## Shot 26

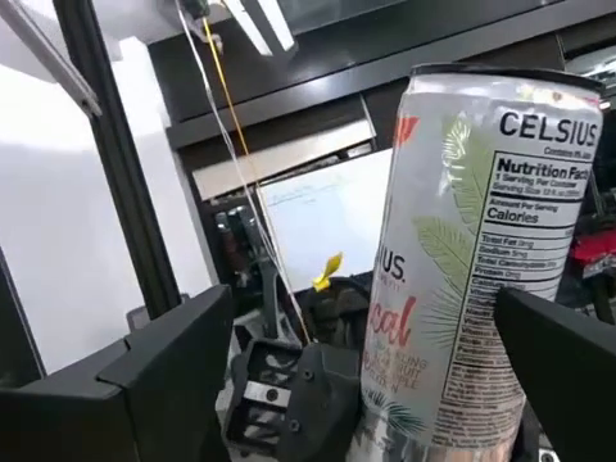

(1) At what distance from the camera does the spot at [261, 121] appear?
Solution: Somewhere near 334 centimeters.
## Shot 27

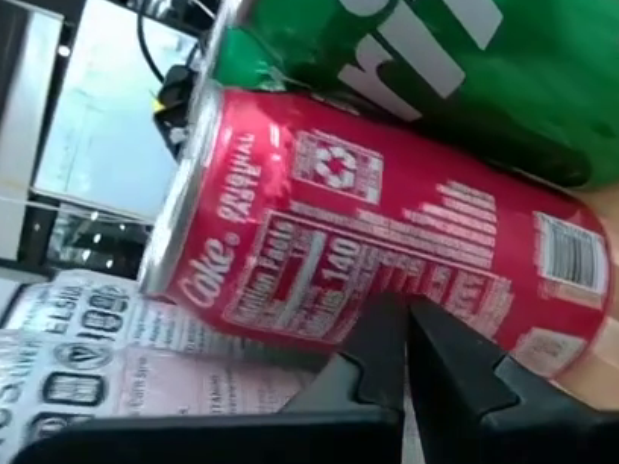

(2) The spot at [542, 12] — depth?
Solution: It's 10 centimeters away.
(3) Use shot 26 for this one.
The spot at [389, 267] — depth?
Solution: Looks like 12 centimeters.
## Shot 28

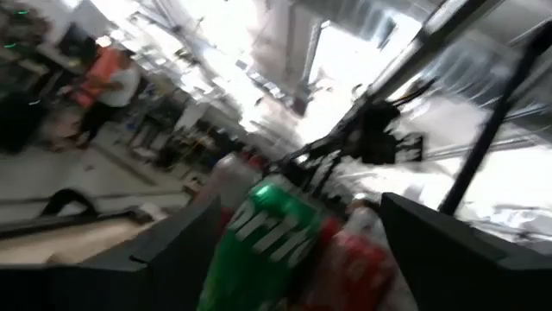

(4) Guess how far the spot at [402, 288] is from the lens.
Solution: Around 26 centimeters.
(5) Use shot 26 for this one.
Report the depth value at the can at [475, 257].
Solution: Close to 11 centimeters.
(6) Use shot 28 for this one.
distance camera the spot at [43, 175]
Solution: It's roughly 276 centimeters from the lens.
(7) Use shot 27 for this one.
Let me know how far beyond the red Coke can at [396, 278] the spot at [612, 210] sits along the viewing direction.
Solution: That's about 3 centimeters.
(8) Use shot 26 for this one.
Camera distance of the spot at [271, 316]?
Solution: Depth: 294 centimeters.
